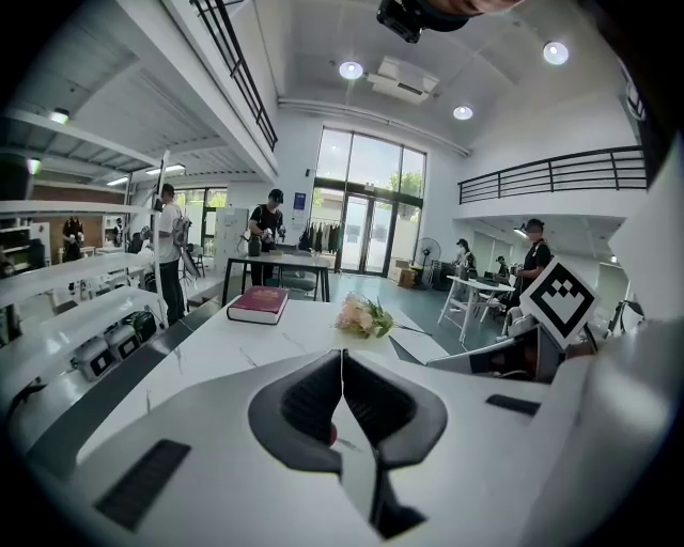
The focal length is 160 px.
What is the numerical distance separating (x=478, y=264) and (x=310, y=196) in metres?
6.052

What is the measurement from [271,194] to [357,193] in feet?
10.347

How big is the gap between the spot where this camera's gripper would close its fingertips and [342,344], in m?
0.342

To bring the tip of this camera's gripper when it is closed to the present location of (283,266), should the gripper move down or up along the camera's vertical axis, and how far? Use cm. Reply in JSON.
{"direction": "up", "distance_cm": 7.9}

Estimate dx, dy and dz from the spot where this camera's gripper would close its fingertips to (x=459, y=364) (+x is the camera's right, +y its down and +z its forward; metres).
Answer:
(0.109, 0.041, 0.015)

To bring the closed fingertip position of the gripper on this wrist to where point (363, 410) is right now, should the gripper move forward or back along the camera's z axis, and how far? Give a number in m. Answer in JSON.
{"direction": "back", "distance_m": 0.033}

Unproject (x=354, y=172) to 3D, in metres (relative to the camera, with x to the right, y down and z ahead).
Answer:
(0.426, -2.847, 4.356)

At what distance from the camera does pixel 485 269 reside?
190.73 inches

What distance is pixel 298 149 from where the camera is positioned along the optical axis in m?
3.818

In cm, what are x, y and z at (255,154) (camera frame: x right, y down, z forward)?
(-156.5, -215.0, 246.5)

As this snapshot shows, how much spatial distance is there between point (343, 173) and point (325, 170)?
0.533 metres

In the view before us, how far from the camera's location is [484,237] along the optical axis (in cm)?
466.4

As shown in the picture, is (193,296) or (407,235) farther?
(407,235)

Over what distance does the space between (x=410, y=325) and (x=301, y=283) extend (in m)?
1.572

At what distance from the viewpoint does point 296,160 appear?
387.7 centimetres

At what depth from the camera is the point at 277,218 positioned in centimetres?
213.2

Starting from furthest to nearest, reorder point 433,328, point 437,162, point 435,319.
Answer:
point 437,162, point 435,319, point 433,328

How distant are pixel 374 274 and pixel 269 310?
4.775 meters

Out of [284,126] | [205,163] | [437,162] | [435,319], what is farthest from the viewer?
[437,162]

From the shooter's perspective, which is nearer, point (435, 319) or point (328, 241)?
point (435, 319)

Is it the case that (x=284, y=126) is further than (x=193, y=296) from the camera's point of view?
Yes

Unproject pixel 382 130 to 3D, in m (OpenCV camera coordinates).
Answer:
(1.273, -4.177, 3.939)

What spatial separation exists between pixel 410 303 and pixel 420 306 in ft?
0.653

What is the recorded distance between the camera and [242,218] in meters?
3.667

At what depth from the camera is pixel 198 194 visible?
12.033 feet

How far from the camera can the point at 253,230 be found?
192.7cm

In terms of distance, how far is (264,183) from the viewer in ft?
12.667
